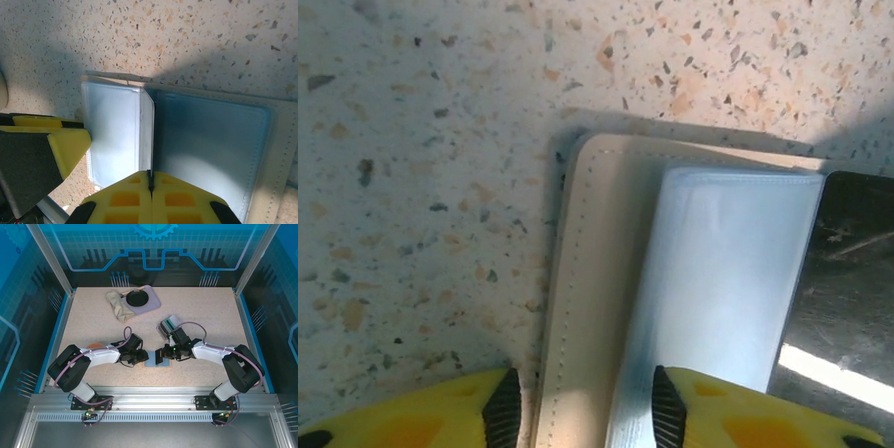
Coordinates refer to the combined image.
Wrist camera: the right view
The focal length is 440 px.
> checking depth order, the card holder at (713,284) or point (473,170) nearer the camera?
point (473,170)
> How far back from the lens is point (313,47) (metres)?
0.060 metres
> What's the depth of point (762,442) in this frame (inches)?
2.6 inches
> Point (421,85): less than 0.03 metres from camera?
no
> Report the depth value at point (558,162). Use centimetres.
8.3 centimetres
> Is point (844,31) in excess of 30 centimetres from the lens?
no
